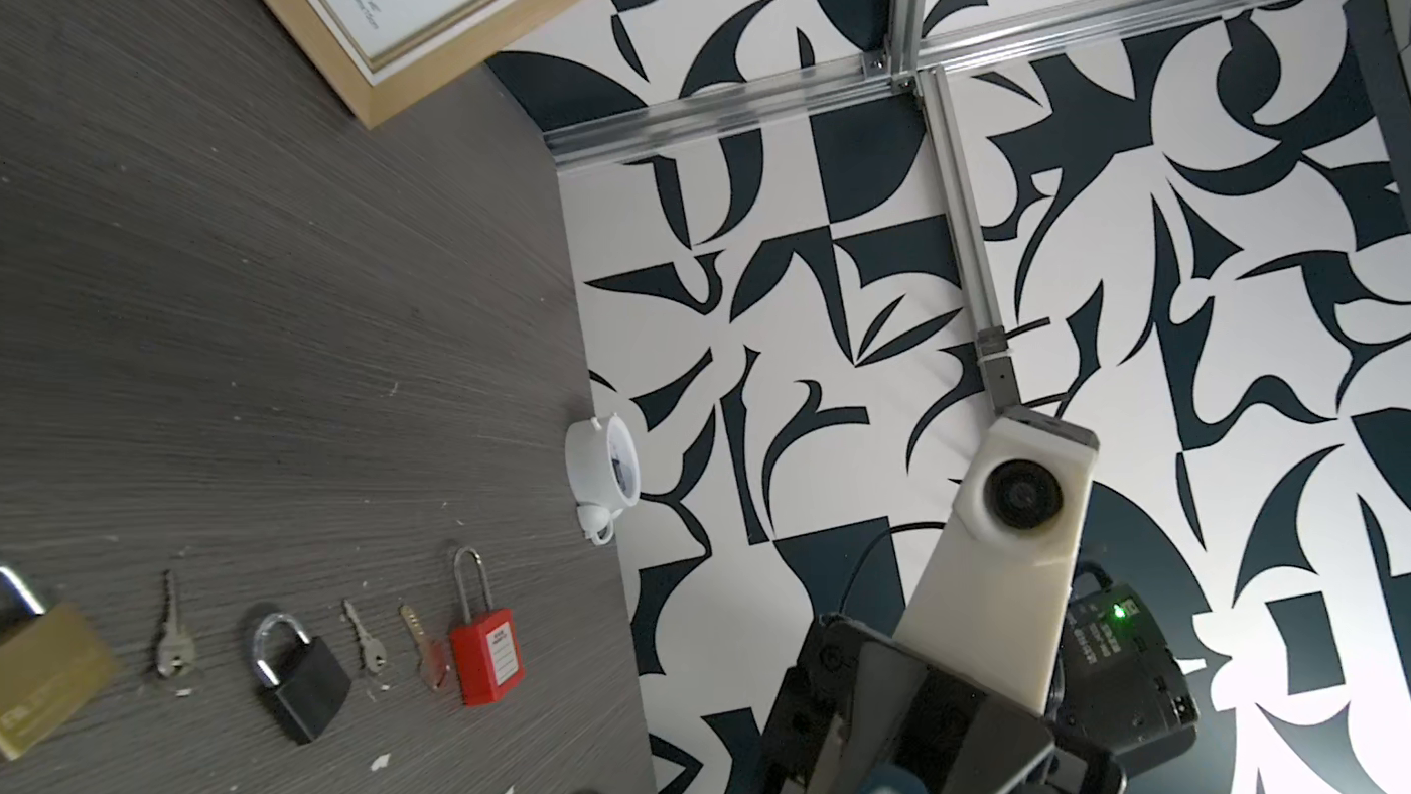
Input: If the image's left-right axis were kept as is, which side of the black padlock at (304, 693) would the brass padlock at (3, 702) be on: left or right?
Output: Left
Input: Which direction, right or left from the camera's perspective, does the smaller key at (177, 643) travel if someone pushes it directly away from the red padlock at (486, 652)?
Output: Left
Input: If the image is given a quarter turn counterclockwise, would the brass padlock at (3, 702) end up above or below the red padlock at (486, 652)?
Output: Below
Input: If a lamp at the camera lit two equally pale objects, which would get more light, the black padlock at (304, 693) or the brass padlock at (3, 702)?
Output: The brass padlock
